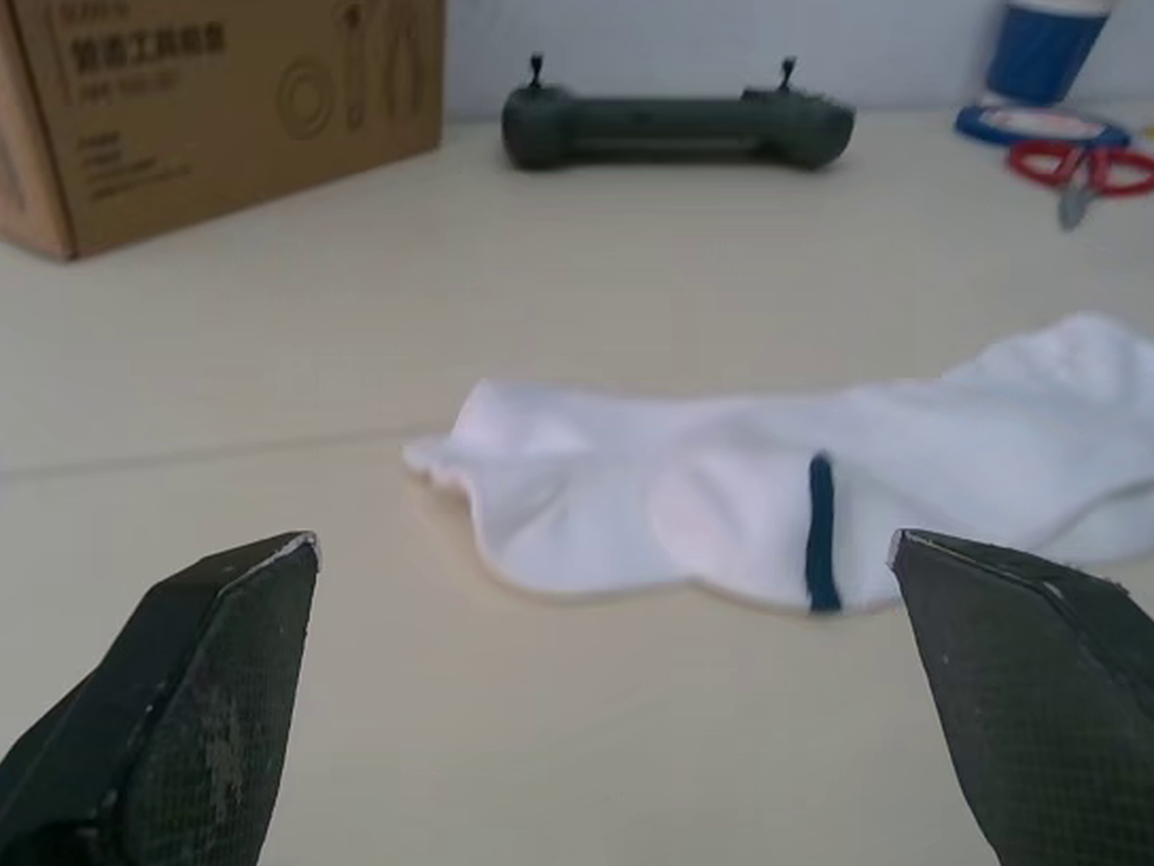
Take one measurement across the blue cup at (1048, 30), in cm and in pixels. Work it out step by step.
Actual span ≈ 6.9 cm
Edge pixels: (1008, 8), (1088, 52)
Apparent span = √((1088 − 1008)² + (52 − 8)²) = 91 px
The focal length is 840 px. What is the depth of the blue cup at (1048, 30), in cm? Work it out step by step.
Distance from the camera = focal length × actual span / apparent span = 840 × 6.9 / 91 = 63.7 cm
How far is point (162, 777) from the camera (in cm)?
6.0
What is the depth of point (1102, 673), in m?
0.065
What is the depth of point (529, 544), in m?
0.225
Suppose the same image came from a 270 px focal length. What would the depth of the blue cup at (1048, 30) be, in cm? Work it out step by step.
Distance from the camera = focal length × actual span / apparent span = 270 × 6.9 / 91 = 20.5 cm
